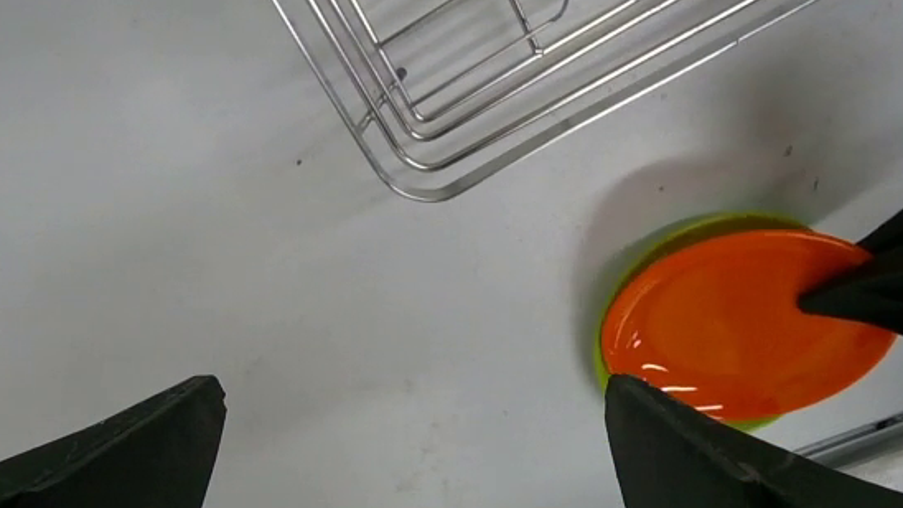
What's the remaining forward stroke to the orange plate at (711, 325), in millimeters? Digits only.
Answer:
147
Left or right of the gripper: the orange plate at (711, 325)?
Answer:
right
